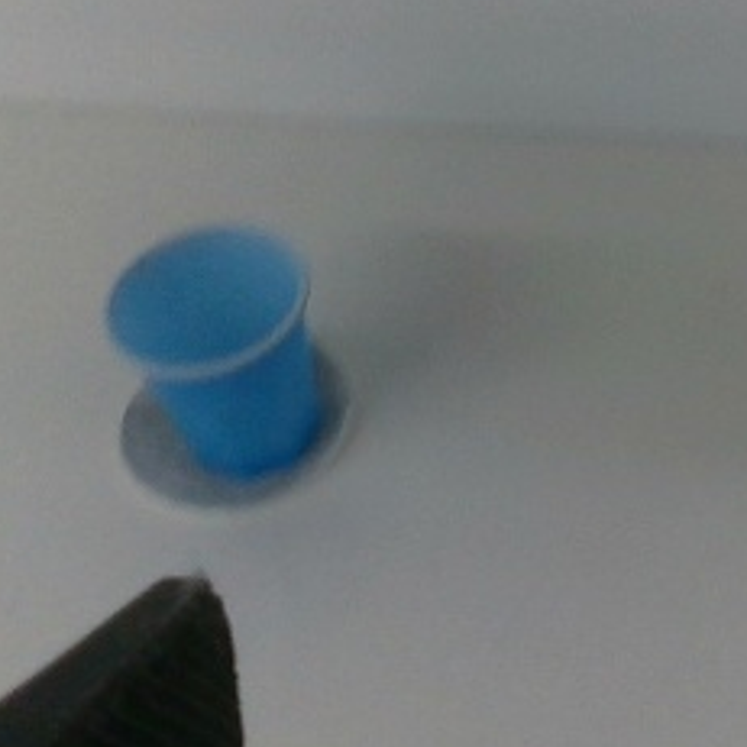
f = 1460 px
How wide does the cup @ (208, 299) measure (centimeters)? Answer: 6.1
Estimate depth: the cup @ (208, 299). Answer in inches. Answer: 21.4
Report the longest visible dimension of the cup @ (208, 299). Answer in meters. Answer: 0.093
